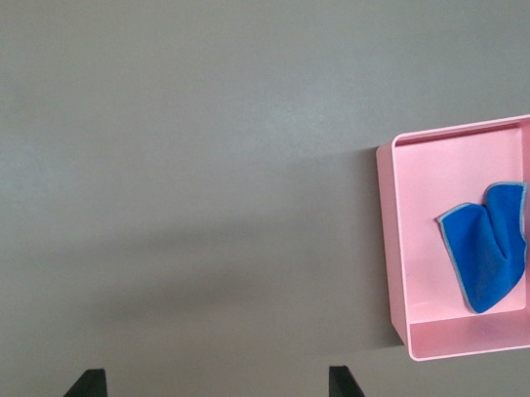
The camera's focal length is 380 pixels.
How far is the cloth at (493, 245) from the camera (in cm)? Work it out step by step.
Physical size ≈ 11.2 cm
Endpoints: (452, 261), (523, 235)
Size in pixels = √((523 − 452)² + (261 − 235)²) = 76 px
Depth = focal length × physical size ÷ size in pixels = 380 × 11.2 ÷ 76 = 56.0 cm
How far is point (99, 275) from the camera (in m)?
0.641
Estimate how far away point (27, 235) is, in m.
0.633
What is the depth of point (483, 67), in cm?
55.9
